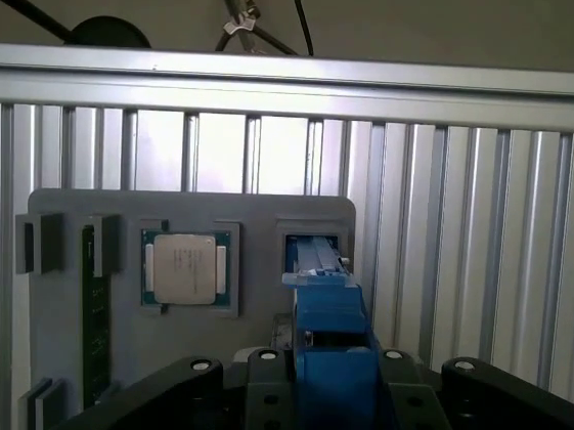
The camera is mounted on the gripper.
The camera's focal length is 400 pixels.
Tell me: the blue carrier located at 328,337 or the spot at pixel 449,26, which is nearer the camera?

the blue carrier located at 328,337

Give the 3D distance separating the blue carrier located at 328,337 and the spot at pixel 104,213. Use cm. Roughly is fine.

18 centimetres

What distance separates the spot at pixel 449,26 from the spot at pixel 360,396 (cm)? Roughly is fine.

119 centimetres

The spot at pixel 405,1 and the spot at pixel 31,404: which one is nearer to the camera?

the spot at pixel 31,404

What depth does the camera see the spot at pixel 104,213 at (cm)? Roughly is fine.

24 centimetres

Estimate the real-world distance between the spot at pixel 31,404 and the spot at pixel 489,75. Use cm. Roughly is fine.

35 centimetres

The spot at pixel 489,75 vs the spot at pixel 360,396: how much deeper into the scene is the first (cm)? Roughly is fine.

15 centimetres

